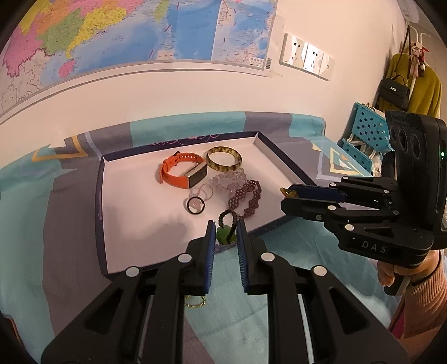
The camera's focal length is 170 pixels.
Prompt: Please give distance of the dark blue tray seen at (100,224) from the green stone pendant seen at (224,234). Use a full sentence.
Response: A straight line from the dark blue tray seen at (100,224) to the green stone pendant seen at (224,234) would be 136 mm long.

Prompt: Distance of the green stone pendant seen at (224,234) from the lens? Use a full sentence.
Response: The depth at the green stone pendant seen at (224,234) is 125 mm.

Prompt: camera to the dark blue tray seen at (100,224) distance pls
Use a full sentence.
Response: Relative to the camera, the dark blue tray seen at (100,224) sits at a depth of 145 mm.

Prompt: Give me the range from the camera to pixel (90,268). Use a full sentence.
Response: Pixel (90,268) appears at a camera distance of 127 mm.

